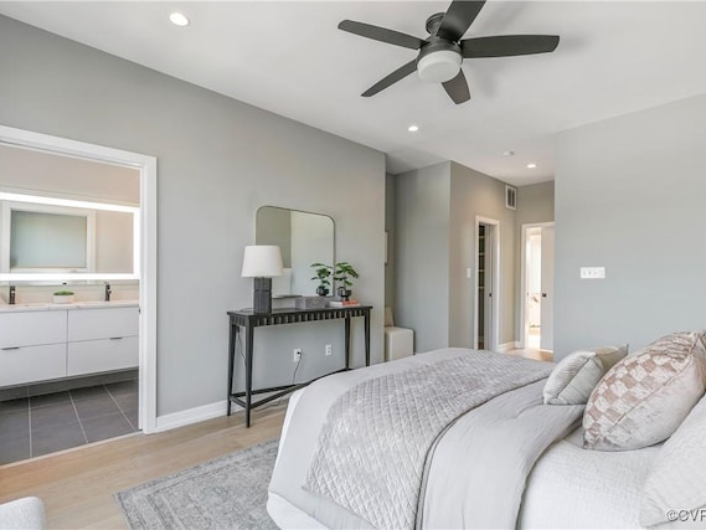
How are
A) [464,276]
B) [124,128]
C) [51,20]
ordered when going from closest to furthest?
1. [51,20]
2. [124,128]
3. [464,276]

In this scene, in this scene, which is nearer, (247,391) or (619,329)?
(247,391)

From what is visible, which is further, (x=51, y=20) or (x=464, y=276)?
(x=464, y=276)

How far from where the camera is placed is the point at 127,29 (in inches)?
90.1

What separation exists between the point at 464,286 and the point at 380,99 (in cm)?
293

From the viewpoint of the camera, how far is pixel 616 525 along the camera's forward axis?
907 mm

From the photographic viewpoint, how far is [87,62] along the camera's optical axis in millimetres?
2470

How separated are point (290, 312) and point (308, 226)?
0.97 meters

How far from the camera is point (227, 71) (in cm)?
275

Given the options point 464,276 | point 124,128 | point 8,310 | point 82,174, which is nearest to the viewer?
point 124,128

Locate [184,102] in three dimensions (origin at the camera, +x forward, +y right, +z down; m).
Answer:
(2.91, -1.33, -1.28)

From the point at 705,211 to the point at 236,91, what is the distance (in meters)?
3.97

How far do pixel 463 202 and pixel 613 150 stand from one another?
1.85 m

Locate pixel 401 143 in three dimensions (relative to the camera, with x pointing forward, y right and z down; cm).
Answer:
(422, 54, -137)

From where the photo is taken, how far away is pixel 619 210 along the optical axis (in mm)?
3511

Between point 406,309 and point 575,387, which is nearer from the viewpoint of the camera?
point 575,387

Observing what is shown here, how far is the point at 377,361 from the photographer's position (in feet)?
14.5

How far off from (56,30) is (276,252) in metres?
1.99

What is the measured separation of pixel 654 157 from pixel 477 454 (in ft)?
11.5

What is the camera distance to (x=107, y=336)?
12.4ft

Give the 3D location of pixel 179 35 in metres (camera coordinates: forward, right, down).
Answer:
(2.33, -1.10, -1.45)

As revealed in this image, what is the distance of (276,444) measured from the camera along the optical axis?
8.23 feet

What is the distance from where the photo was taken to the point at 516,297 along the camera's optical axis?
612 cm
